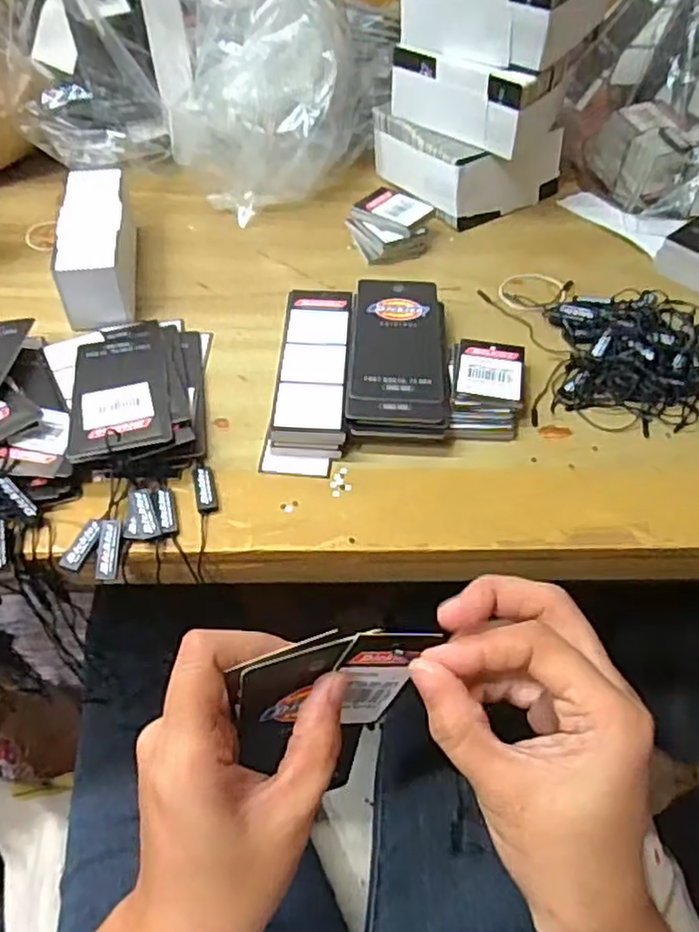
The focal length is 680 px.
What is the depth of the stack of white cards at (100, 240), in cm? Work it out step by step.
Endpoints: (94, 169), (94, 330)
Actual size: about 10.4 cm
Size in pixels = 330 - 169 = 161 px
Distance from the camera = focal length * actual size / size in pixels = 680 * 10.4 / 161 = 43.9 cm
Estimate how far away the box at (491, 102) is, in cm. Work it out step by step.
Endpoints: (390, 97), (560, 111)
Actual size: about 12.8 cm
Size in pixels = sqrt((560 - 390)^2 + (111 - 97)^2) = 171 px
Distance from the camera = focal length * actual size / size in pixels = 680 * 12.8 / 171 = 50.9 cm
